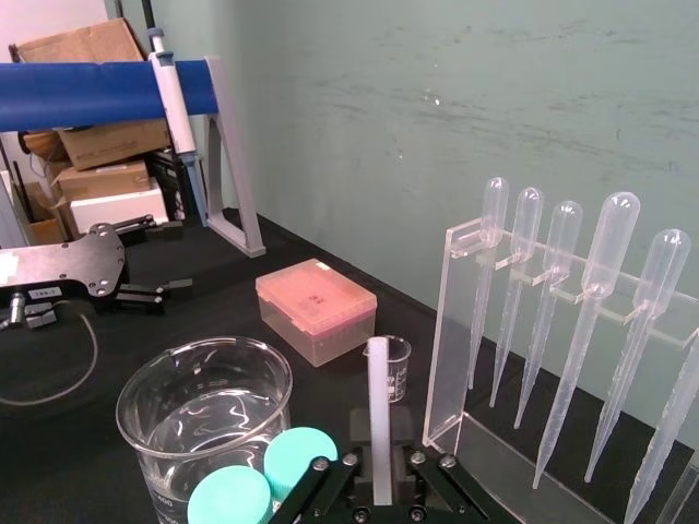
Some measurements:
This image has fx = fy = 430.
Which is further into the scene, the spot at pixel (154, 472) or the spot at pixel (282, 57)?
The spot at pixel (282, 57) sits farther back.
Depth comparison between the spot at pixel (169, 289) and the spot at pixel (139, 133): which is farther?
The spot at pixel (139, 133) is the more distant one.
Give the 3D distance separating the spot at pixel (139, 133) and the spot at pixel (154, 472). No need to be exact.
Straight line: 177 centimetres.
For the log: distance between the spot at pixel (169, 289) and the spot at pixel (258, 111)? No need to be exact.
Somewhere around 102 centimetres.
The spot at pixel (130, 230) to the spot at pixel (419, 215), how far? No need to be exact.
About 59 centimetres, straight-line.
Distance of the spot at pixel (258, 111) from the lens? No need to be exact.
126 centimetres.
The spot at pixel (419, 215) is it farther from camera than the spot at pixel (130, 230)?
Yes.
